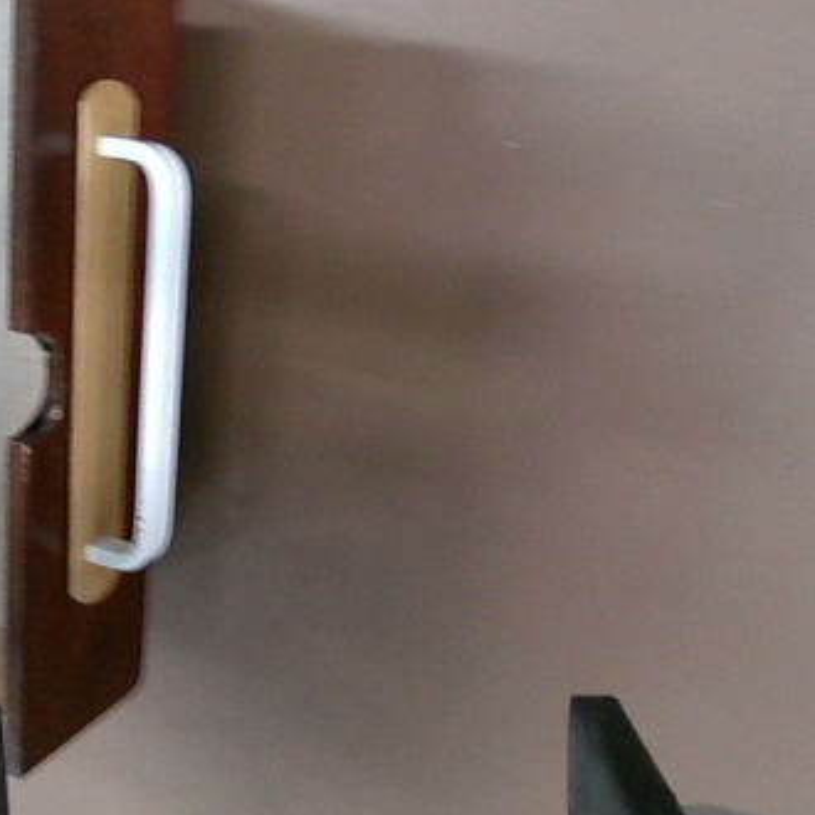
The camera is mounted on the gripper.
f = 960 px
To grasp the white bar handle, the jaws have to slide left.
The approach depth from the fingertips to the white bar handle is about 198 mm.
